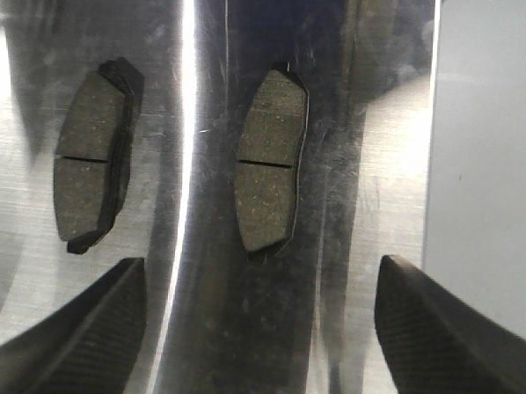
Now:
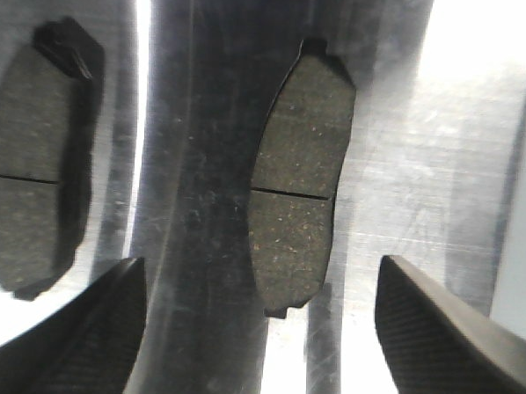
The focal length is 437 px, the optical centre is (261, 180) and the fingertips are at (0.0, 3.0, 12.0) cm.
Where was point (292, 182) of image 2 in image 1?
[264, 154]
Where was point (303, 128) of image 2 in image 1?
[270, 117]
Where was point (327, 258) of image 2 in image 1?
[291, 211]
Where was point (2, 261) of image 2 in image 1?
[63, 218]
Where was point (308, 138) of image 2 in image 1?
[274, 124]
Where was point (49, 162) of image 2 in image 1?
[102, 146]
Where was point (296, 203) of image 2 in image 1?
[267, 169]
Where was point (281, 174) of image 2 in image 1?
[257, 149]
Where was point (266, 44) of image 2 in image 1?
[249, 68]
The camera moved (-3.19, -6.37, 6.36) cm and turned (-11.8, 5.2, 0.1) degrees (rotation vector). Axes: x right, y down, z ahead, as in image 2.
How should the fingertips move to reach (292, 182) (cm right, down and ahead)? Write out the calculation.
In image 1: (264, 154)
Lens distortion: small
Corrected for the turn = (264, 154) rotated by (11.8, -5.2, -0.1) degrees = (223, 61)
Shift in y = 61 - 182 = -121 px
Pixels from centre = 61 - 180 = -119 px
Depth = (focal length * move down - pixels from centre * move ahead) / shift = (437 * (-6.37) - (-119) * 6.36) / (-121) = (-2783.69 - (-756.84)) / (-121) = -2026.85 / (-121) = 16.8 cm
Right of the camera = (x - centre x) * depth / focal length = (292 - 261) * 16.8 / 437 = 1.2 cm
Down from the camera = (y - centre y) * depth / focal length = (182 - 180) * 16.8 / 437 = 0.1 cm
From the fingertips = (right, down, depth) - fingertips = (1.2, 0.1, 16.8) - (0.0, 3.0, 12.0) = (1.2, -2.9, 4.8) cm
Between the fingers? no
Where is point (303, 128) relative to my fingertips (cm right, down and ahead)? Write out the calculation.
In image 1: (270, 117)
Lens distortion: small
Corrected for the turn = (270, 117) rotated by (11.8, -5.2, -0.1) degrees = (229, 21)
Shift in y = 21 - 128 = -107 px
Pixels from centre = 21 - 180 = -159 px
Depth = (focal length * move down - pixels from centre * move ahead) / shift = (437 * (-6.37) - (-159) * 6.36) / (-107) = (-2783.69 - (-1011.24)) / (-107) = -1772.45 / (-107) = 16.6 cm
Right of the camera = (x - centre x) * depth / focal length = (303 - 261) * 16.6 / 437 = 1.6 cm
Down from the camera = (y - centre y) * depth / focal length = (128 - 180) * 16.6 / 437 = -2.0 cm
From the fingertips = (right, down, depth) - fingertips = (1.6, -2.0, 16.6) - (0.0, 3.0, 12.0) = (1.6, -5.0, 4.6) cm
Between the fingers? no
